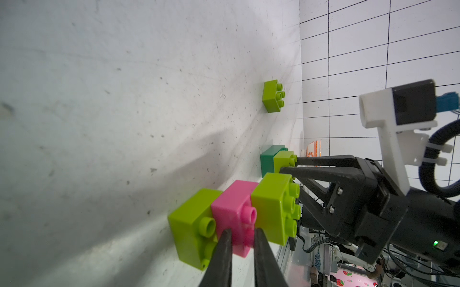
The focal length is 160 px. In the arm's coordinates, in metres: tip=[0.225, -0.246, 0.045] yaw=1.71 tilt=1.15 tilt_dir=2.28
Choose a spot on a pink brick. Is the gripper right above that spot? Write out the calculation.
Pink brick: pixel (232, 206)
Where the gripper would land: (236, 235)
Error right in the picture ≈ -0.006 m
Error up in the picture ≈ 0.017 m
Picture right, in the arm's axes = (cos(yaw), sin(yaw)) = (cos(1.71), sin(1.71)) = (-0.139, 0.990)
Picture up, in the arm's axes = (-sin(yaw), cos(yaw)) = (-0.990, -0.139)
Move = error right * picture right + error up * picture up = -0.006 * (-0.139, 0.990) + 0.017 * (-0.990, -0.139) = (-0.016, -0.008) m
Target = tip + move = (0.225, -0.246) + (-0.016, -0.008) = (0.209, -0.254) m
Length of the move = sqrt((-0.016)^2 + (-0.008)^2) = 0.018 m
Lined up (within 0.02 m)? 0.018 < 0.02, so yes
